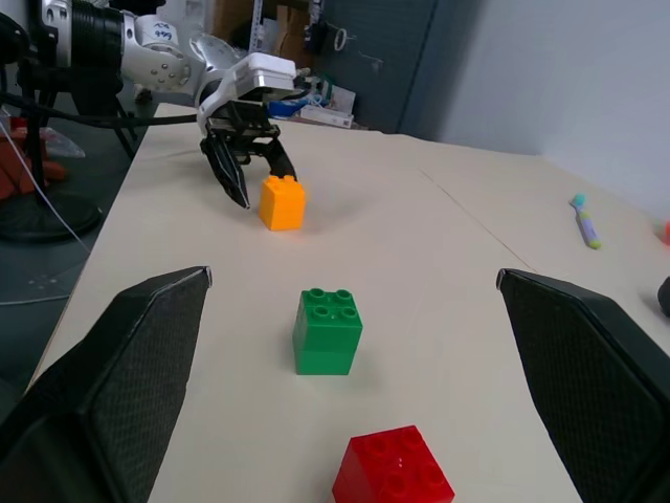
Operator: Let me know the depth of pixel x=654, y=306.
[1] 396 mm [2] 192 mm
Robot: [1] 396 mm
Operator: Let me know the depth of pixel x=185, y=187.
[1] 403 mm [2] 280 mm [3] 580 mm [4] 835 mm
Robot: [1] 403 mm
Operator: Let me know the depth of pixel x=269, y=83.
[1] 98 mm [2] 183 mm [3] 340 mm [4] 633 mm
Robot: [3] 340 mm
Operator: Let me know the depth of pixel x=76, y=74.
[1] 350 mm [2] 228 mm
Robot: [1] 350 mm
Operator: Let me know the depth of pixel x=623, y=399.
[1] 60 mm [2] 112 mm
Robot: [1] 60 mm
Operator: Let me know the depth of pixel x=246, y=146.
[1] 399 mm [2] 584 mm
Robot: [1] 399 mm
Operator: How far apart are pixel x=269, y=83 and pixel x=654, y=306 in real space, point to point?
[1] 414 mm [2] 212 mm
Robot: [1] 414 mm
